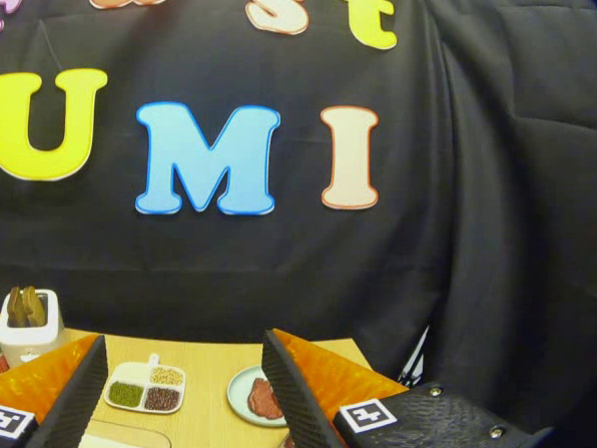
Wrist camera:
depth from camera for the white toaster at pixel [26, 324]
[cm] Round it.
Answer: Looks like 41cm.
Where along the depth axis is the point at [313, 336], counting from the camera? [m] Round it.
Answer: Estimated at 0.98m.
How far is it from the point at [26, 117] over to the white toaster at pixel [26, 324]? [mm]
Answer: Close to 546mm.
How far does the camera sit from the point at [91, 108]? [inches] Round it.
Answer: Depth: 23in.
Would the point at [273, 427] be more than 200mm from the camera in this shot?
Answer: Yes.
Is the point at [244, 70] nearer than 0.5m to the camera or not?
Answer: No.
